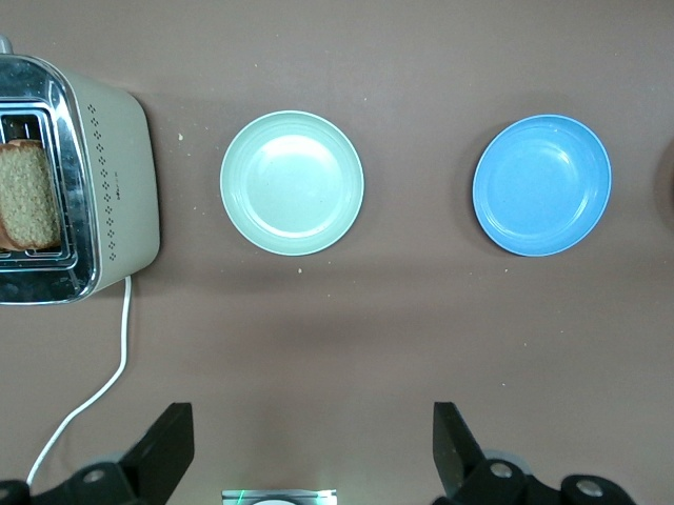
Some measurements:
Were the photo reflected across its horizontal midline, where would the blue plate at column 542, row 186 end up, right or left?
right

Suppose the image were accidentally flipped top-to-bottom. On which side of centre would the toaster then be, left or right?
left

